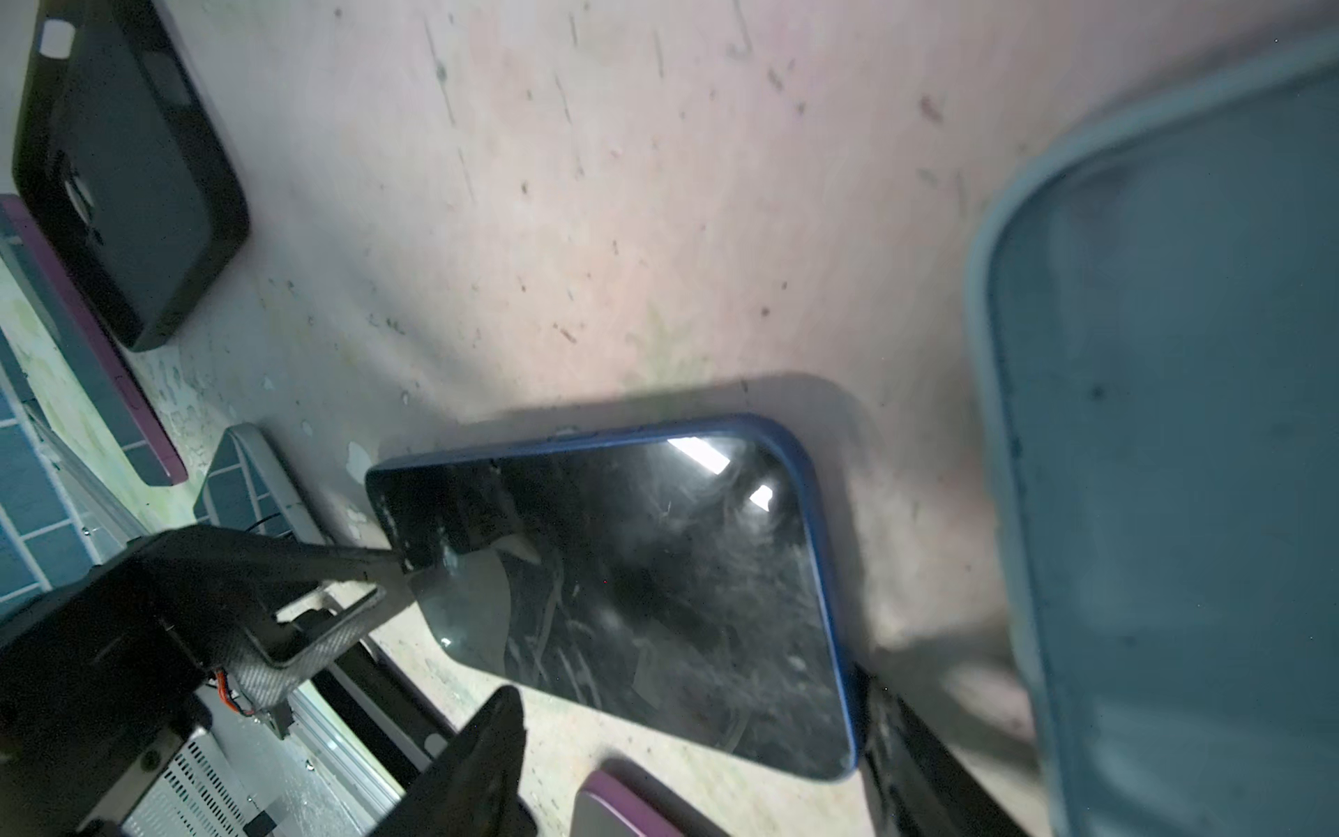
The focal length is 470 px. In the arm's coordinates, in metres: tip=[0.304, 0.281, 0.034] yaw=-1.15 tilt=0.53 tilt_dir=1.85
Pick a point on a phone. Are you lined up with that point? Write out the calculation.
Phone: pixel (621, 559)
Going straight down, the gripper lands at: (697, 671)
Gap right in the picture ≈ -0.019 m
Gap up in the picture ≈ 0.022 m
Picture right, in the arm's axes = (cos(yaw), sin(yaw)) = (cos(-1.15), sin(-1.15)) = (0.408, -0.913)
Picture up, in the arm's axes = (-sin(yaw), cos(yaw)) = (0.913, 0.408)
Move = gap right · picture right + gap up · picture up = -0.019 · (0.408, -0.913) + 0.022 · (0.913, 0.408) = (0.012, 0.026) m
Target = tip + move = (0.304, 0.281) + (0.012, 0.026) = (0.316, 0.307) m
Distance to move = √(0.012² + 0.026²) = 0.029 m
Lined up (within 0.02 m)? 0.029 ≥ 0.02, so no
